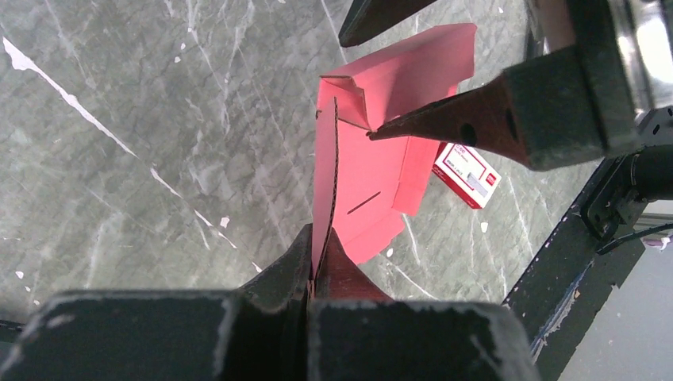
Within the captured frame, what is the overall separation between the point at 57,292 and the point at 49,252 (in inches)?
1.05

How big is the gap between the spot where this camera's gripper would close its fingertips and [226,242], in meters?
0.134

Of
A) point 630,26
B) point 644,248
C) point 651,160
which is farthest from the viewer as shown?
point 644,248

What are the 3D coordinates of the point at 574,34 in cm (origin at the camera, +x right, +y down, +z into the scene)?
(4.5, -3.0, 6.4)

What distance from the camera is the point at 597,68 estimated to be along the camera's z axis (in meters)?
0.062

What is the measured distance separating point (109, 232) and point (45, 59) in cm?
11.9

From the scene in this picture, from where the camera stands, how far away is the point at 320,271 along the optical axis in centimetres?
9.4

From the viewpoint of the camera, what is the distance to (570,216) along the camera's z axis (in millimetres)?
379

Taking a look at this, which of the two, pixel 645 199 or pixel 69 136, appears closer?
pixel 69 136

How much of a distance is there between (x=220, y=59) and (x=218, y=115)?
0.137ft

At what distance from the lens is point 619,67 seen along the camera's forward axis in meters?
0.061

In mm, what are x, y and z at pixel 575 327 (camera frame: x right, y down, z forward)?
(268, 150, 378)

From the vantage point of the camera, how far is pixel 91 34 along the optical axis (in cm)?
22.8

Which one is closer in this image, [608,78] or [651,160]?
[608,78]

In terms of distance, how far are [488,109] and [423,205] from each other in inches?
9.03

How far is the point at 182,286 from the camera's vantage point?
248 mm

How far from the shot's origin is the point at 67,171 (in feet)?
0.735

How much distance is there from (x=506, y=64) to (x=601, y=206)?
0.196 meters

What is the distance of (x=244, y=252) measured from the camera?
263 mm

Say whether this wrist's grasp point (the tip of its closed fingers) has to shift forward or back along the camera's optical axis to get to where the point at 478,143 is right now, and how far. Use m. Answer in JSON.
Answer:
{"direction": "back", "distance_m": 0.045}

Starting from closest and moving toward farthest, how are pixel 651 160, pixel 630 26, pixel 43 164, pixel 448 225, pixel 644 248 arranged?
pixel 630 26, pixel 43 164, pixel 448 225, pixel 651 160, pixel 644 248

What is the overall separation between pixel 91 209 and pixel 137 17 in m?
0.136

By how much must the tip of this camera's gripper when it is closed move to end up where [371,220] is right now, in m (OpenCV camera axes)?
(0.036, 0.005, 0.131)

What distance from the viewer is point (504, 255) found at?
0.348 metres

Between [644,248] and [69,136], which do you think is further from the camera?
[644,248]

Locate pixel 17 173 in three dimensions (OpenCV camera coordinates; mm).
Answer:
(-202, -12, 215)

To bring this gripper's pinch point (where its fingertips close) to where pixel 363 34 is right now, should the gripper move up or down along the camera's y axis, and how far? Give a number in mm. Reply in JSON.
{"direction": "up", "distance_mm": 94}
